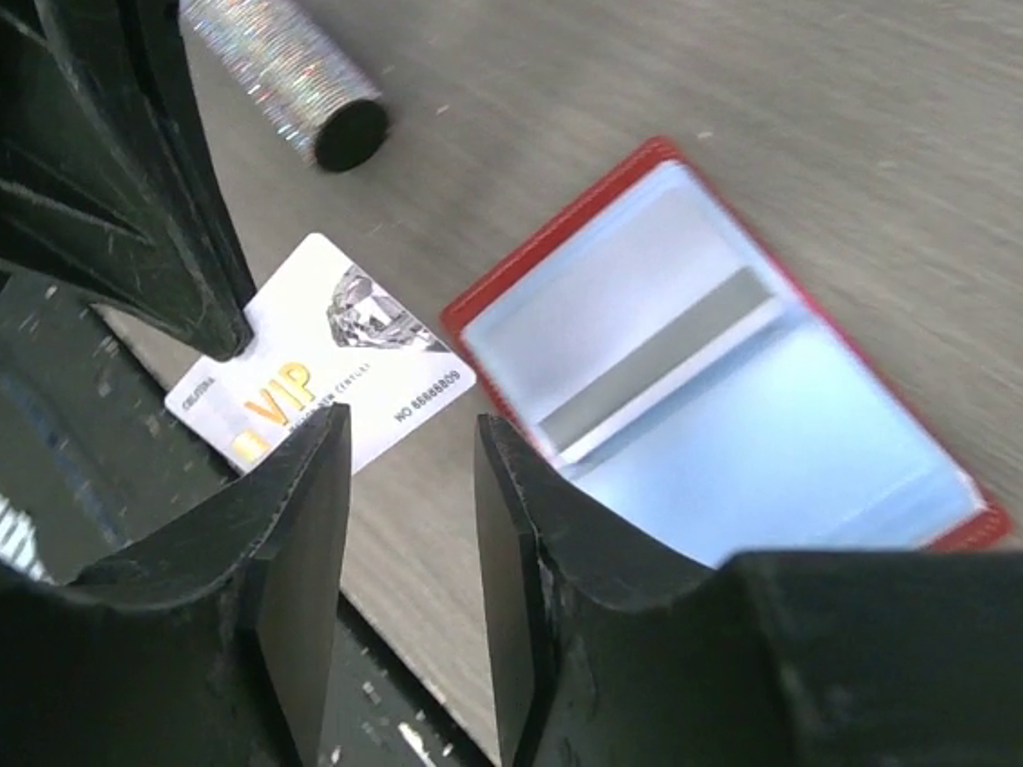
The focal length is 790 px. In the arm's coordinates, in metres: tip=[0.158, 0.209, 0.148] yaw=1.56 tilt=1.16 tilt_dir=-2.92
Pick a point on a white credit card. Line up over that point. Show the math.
White credit card: pixel (344, 350)
Where the gripper would land: (590, 461)
Gap right in the picture ≈ -0.034 m
Gap up in the picture ≈ 0.023 m
Picture right, in the arm's axes = (cos(yaw), sin(yaw)) = (cos(1.56), sin(1.56)) = (0.011, 1.000)
Picture up, in the arm's axes = (-sin(yaw), cos(yaw)) = (-1.000, 0.011)
Move = gap right · picture right + gap up · picture up = -0.034 · (0.011, 1.000) + 0.023 · (-1.000, 0.011) = (-0.023, -0.034) m
Goal = tip + move = (0.158, 0.209) + (-0.023, -0.034) = (0.135, 0.175) m
Length of the move = √((-0.023)² + (-0.034)²) = 0.041 m
Lined up already (within 0.02 m)? 0.041 ≥ 0.02, so no
